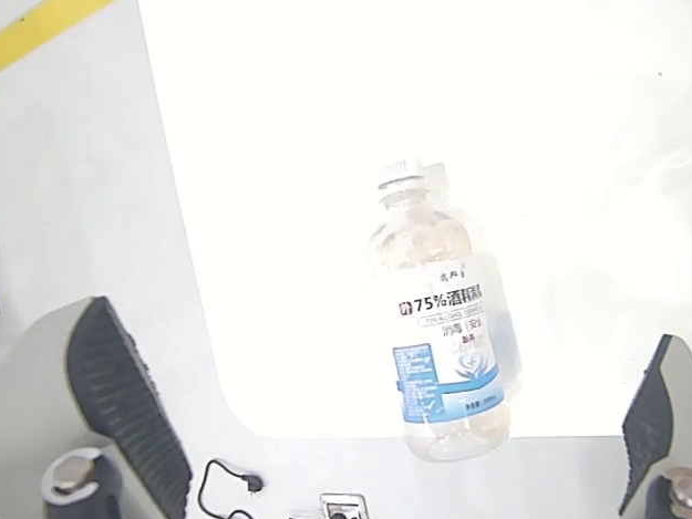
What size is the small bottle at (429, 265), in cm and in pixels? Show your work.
Physical size ≈ 17.8 cm
Edge pixels: (412, 160), (463, 459)
Apparent size = sqrt((463 - 412)^2 + (459 - 160)^2) = 303 px
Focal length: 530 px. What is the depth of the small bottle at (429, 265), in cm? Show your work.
Depth = focal length * physical size / apparent size = 530 * 17.8 / 303 = 31.1 cm
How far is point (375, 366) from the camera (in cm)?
38.8
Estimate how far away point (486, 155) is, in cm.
32.8
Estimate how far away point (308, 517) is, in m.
1.201
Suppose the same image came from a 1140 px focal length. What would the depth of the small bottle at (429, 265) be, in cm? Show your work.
Depth = focal length * physical size / apparent size = 1140 * 17.8 / 303 = 67.0 cm
